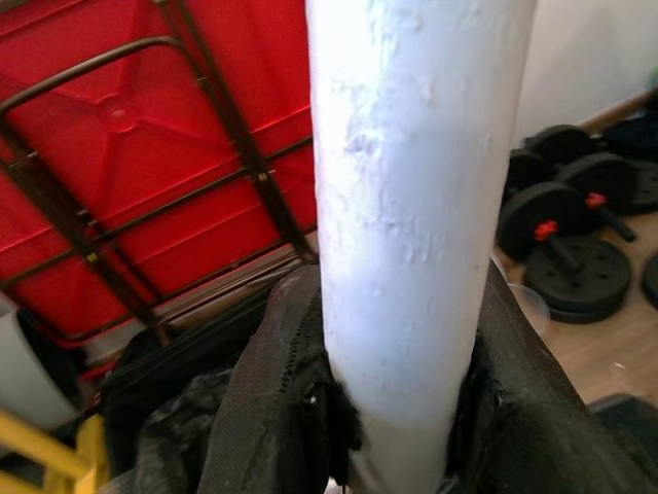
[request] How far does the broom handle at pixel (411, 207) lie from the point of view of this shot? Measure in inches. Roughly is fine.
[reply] 2 inches.
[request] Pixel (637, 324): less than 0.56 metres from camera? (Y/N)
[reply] N.
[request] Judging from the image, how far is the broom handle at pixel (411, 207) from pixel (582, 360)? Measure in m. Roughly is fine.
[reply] 0.94 metres.
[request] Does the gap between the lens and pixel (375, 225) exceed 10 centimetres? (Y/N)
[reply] N.
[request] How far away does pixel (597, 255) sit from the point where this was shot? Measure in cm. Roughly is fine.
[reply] 90 centimetres.
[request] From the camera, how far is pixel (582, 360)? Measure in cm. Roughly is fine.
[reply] 82 centimetres.
